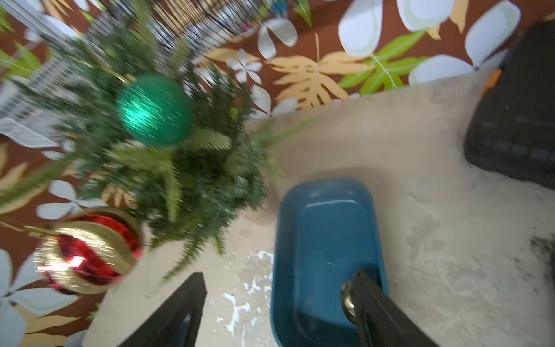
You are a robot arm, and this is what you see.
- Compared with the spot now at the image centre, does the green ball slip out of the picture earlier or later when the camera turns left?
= later
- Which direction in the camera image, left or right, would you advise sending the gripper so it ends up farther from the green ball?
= right
